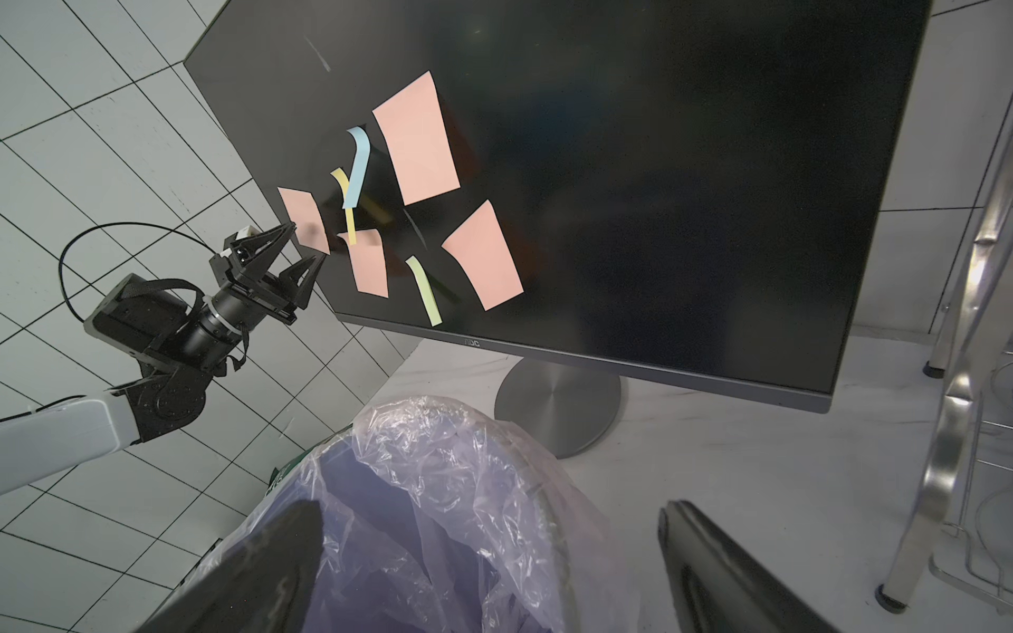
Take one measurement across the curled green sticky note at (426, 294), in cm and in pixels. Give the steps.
Real size ≈ 8.5 cm
Opposite edges: (411, 256), (438, 324)
Size in the image = sqrt((438 - 411)^2 + (324 - 256)^2) = 73 px
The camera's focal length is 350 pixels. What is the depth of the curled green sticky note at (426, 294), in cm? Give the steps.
Distance from the camera = focal length * real size / size in the image = 350 * 8.5 / 73 = 40.8 cm
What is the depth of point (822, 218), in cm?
17.5
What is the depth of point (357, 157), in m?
0.35
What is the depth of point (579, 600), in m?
0.14
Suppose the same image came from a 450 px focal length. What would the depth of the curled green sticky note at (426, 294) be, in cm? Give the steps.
Distance from the camera = focal length * real size / size in the image = 450 * 8.5 / 73 = 52.4 cm
